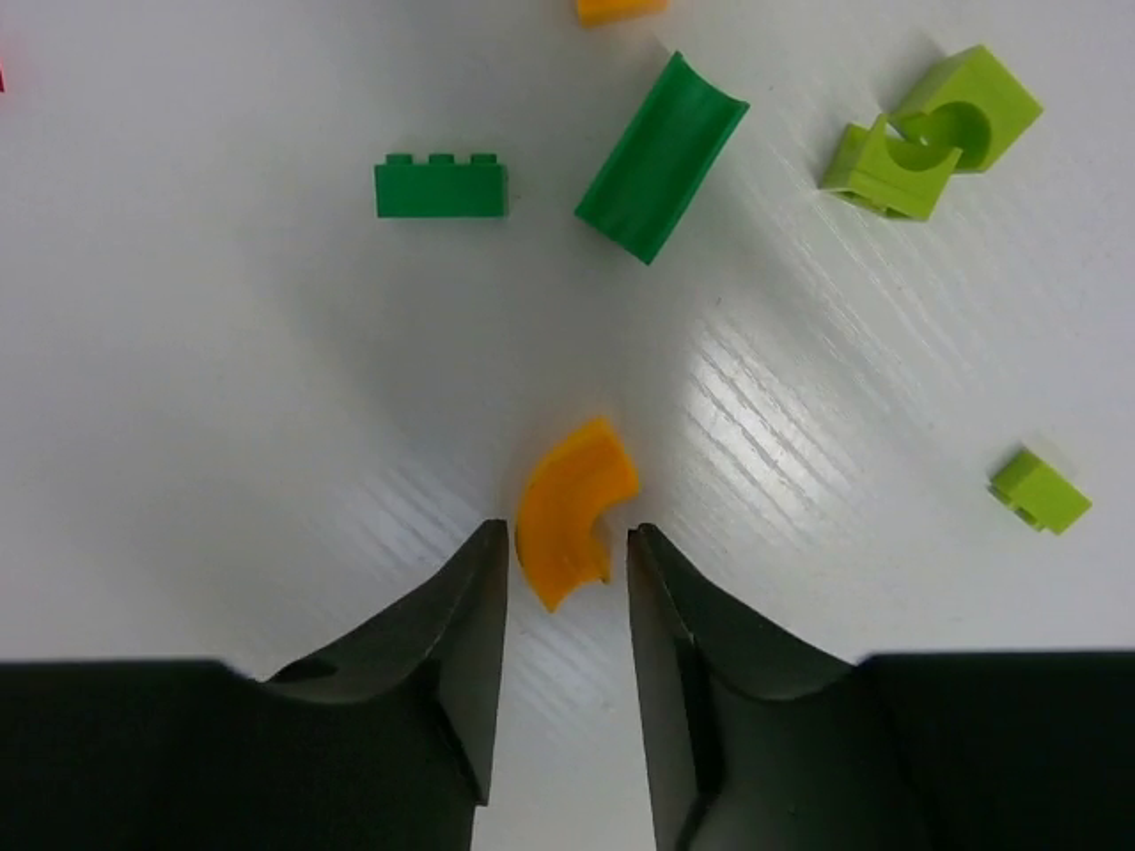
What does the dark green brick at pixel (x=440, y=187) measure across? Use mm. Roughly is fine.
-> 12 mm
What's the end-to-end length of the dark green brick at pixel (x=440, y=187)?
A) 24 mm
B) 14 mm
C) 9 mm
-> A
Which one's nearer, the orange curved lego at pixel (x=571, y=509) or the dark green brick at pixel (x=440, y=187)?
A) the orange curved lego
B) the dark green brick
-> B
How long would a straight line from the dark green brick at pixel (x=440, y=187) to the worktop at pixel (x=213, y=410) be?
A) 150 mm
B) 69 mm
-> B
